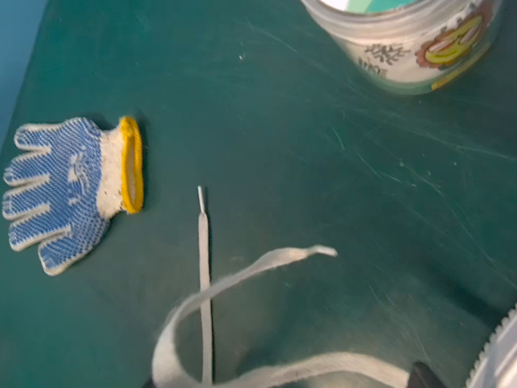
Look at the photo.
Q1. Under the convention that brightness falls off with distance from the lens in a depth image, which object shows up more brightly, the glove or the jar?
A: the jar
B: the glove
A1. A

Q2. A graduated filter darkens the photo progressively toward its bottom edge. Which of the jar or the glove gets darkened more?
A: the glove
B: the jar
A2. A

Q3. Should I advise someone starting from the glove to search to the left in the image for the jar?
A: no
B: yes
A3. A

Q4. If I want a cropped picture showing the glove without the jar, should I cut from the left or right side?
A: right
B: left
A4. A

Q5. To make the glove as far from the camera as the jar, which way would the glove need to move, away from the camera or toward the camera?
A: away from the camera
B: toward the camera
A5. B

